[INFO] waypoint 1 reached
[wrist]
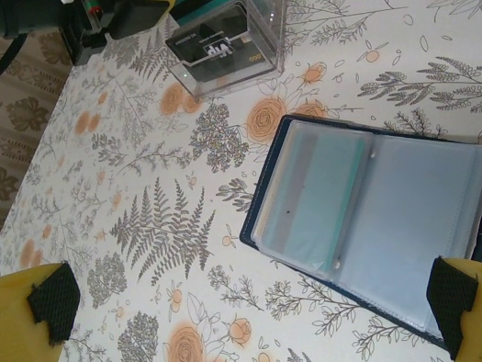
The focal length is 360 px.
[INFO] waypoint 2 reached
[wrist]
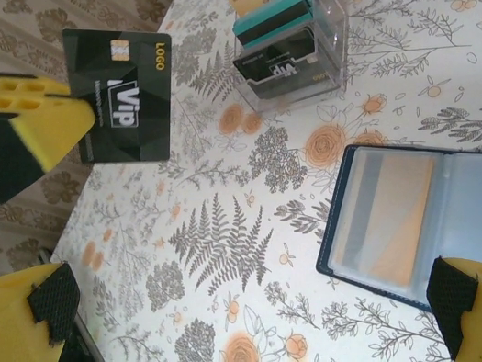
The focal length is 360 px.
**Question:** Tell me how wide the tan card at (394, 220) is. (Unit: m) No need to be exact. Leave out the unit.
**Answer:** 0.06

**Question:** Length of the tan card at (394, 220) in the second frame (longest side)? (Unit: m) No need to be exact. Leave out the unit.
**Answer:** 0.09

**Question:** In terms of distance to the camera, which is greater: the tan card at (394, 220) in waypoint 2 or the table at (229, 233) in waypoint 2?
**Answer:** table

